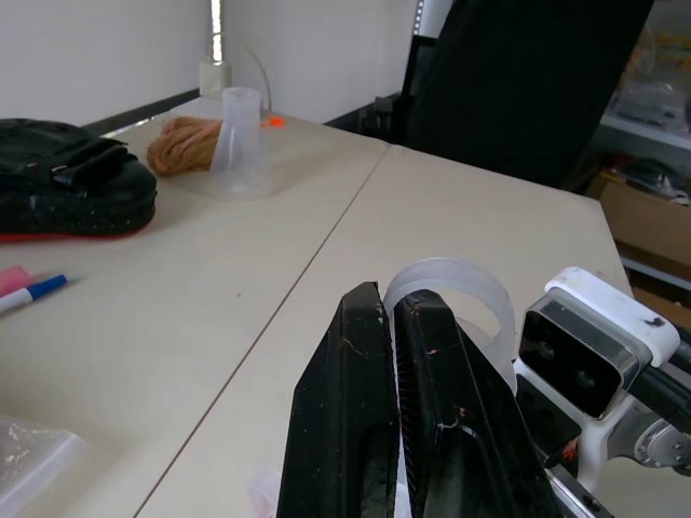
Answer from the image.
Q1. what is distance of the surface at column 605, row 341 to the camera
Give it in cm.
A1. 14.8cm.

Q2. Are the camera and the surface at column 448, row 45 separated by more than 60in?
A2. Nope.

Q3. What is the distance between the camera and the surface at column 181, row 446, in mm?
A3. 291mm.

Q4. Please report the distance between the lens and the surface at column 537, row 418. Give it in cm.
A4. 18.0cm.

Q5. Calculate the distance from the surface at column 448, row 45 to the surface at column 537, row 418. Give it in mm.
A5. 871mm.

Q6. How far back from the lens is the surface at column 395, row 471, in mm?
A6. 61mm.

